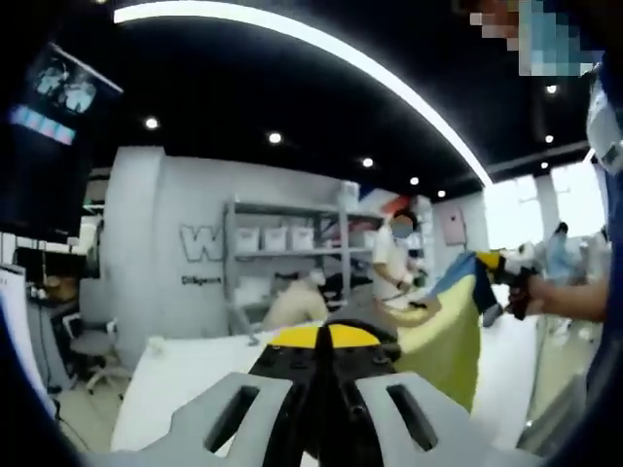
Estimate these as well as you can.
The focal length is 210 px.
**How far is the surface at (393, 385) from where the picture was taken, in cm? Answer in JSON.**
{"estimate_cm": 5.6}

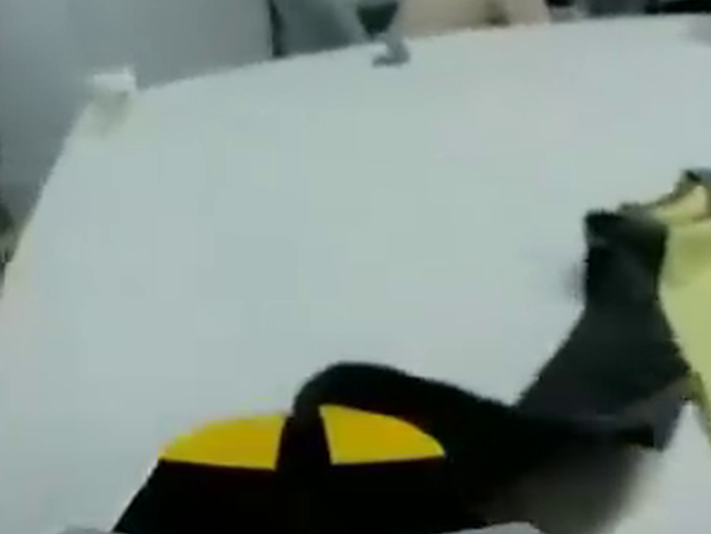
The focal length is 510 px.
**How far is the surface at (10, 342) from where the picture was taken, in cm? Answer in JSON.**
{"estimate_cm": 31.1}

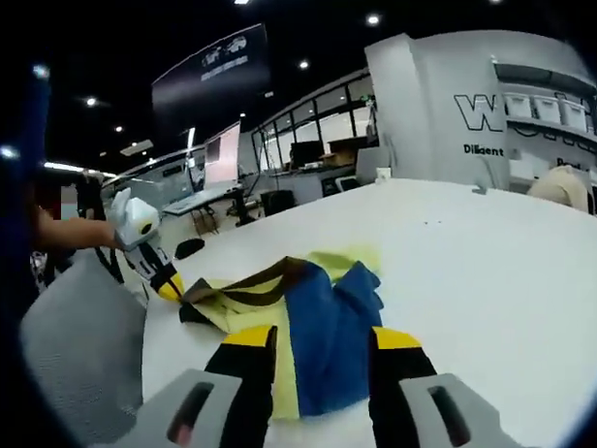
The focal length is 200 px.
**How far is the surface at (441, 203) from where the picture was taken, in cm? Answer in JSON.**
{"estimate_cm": 59.5}

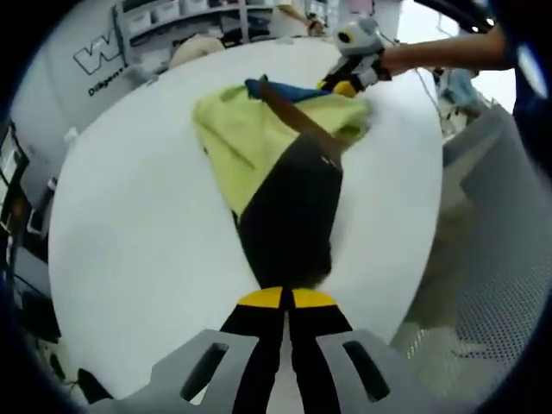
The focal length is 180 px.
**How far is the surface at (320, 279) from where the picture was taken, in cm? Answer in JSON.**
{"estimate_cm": 15.1}

